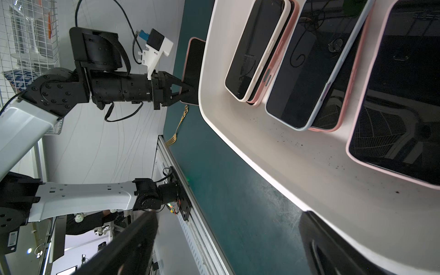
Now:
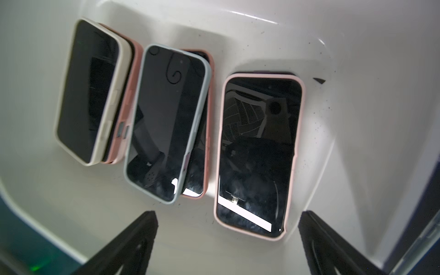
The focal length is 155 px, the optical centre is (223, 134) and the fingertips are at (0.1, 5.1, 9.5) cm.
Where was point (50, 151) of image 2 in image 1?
[220, 93]
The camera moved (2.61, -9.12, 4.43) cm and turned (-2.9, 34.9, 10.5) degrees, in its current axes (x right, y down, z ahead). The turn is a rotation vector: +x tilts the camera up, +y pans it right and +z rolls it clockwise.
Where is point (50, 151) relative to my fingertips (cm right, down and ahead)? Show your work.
Same point in image 1: (220, 93)
Lens distortion: small, but non-square pixels can throw off triangulation
Depth by eye ≈ 19.3 cm
Right of the camera ≈ -21.7 cm
Down from the camera ≈ 2.0 cm
Offset = (right, down, depth) - fingertips = (-21.7, 2.0, 19.3) - (0.1, 5.1, 9.5) = (-21.8, -3.1, 9.8) cm
Would closing now pinch that exact spot? no
